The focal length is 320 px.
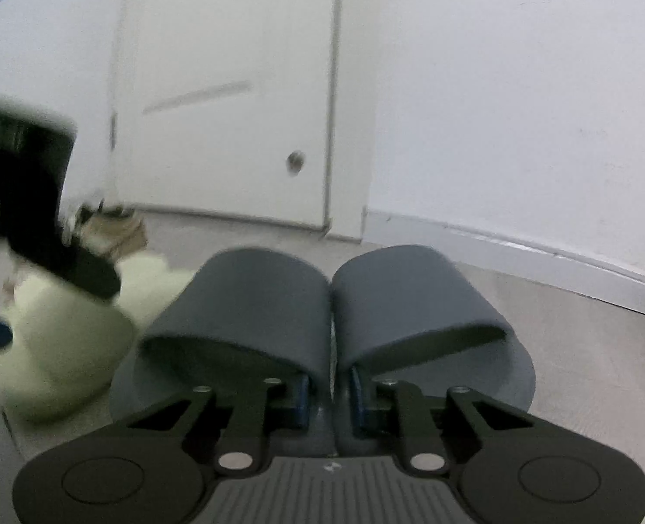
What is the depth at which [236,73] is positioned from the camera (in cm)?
57.4

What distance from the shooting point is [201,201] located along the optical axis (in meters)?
0.696

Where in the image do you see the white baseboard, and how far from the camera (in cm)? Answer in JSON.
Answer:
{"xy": [528, 250], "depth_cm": 46.5}

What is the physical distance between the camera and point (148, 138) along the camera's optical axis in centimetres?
71.4

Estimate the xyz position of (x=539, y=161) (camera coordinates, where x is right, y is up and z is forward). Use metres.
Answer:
(0.351, 0.170, 0.429)

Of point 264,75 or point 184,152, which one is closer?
point 264,75

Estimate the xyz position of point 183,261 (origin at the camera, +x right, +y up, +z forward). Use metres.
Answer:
(-0.218, 0.003, 0.476)

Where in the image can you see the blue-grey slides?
[328, 318]

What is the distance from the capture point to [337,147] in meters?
0.548

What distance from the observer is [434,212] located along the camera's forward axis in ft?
1.720

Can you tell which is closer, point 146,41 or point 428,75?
point 428,75

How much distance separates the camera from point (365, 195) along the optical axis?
0.556 meters

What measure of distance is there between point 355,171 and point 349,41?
0.244m

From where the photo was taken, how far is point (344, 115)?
0.526 m

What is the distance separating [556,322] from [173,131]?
84.1cm

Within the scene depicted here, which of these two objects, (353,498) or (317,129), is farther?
(317,129)

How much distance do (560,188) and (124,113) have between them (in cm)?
104.3

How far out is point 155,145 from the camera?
27.96 inches

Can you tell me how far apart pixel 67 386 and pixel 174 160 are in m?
0.631
